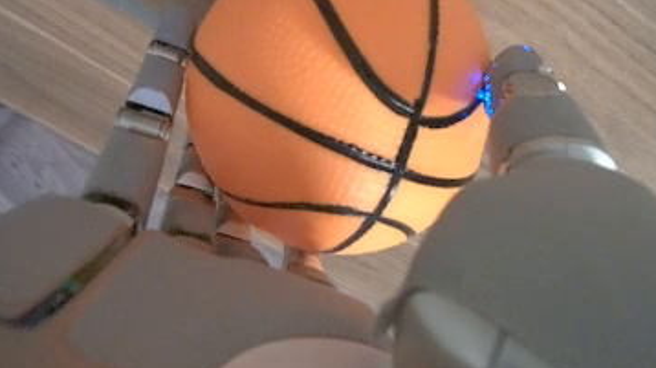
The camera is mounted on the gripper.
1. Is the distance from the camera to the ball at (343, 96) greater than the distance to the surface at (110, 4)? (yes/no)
No
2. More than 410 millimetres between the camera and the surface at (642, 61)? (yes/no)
No
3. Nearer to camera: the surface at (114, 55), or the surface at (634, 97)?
The surface at (634, 97)
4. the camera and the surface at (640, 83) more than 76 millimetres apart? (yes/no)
Yes
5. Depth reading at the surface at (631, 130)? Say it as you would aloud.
Two hundred six millimetres
